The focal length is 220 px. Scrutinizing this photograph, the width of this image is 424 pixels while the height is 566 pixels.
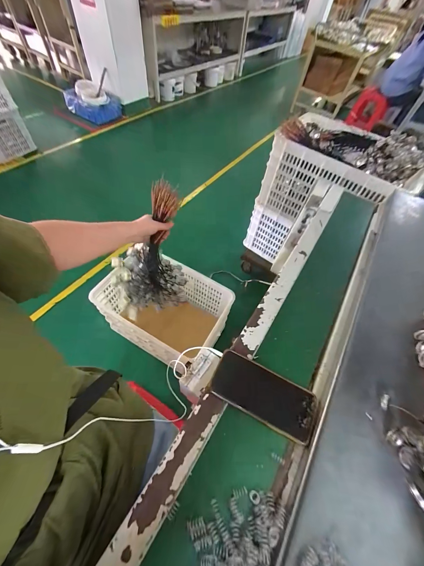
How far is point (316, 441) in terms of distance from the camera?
0.31m

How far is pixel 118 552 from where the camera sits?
0.828ft

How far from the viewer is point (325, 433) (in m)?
0.32

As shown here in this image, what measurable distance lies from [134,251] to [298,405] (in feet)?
2.03

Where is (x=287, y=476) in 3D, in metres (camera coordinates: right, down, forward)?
(0.103, 0.266, 0.303)

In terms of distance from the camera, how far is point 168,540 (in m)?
0.26

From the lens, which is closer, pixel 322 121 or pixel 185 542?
pixel 185 542

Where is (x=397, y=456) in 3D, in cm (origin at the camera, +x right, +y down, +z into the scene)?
(25.6, 23.9, 30.3)

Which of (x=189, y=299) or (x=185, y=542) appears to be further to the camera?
(x=189, y=299)

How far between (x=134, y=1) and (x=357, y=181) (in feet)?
4.39

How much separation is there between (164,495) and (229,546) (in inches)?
3.65

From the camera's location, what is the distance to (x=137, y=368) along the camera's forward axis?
984mm

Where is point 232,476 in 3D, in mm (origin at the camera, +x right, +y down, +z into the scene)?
(29, 268, 304)

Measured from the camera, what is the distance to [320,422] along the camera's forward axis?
327mm

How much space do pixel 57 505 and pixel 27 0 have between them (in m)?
2.82

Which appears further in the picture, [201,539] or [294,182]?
[294,182]

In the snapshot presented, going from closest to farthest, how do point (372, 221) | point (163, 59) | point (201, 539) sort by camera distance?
1. point (201, 539)
2. point (372, 221)
3. point (163, 59)

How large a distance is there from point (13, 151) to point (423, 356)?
231.6cm

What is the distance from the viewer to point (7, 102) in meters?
1.34

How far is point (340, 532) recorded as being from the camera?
0.26 m

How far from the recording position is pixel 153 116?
204.7 centimetres

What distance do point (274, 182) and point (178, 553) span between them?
1101 mm

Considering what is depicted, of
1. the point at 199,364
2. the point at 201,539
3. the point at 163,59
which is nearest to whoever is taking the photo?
the point at 201,539
